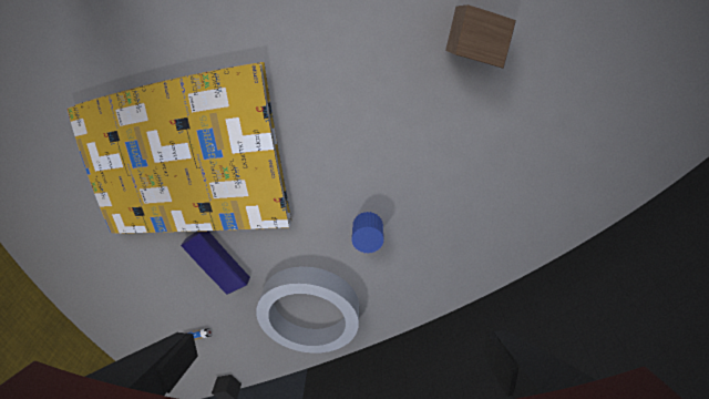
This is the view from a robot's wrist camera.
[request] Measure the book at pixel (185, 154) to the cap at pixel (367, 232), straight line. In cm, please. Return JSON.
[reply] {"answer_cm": 15.9}
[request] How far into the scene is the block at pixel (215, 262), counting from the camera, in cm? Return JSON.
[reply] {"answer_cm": 31.6}
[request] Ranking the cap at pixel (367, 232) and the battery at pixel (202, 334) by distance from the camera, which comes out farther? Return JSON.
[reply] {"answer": "battery"}
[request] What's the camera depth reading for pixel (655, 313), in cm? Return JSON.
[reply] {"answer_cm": 44.9}
